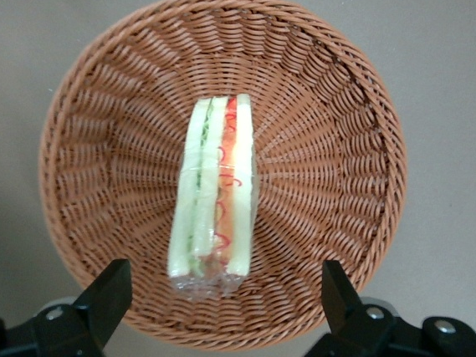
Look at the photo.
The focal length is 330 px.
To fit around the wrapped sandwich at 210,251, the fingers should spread 5 cm.
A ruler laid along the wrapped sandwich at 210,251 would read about 15 cm.
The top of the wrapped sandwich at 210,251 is 13 cm above the table.
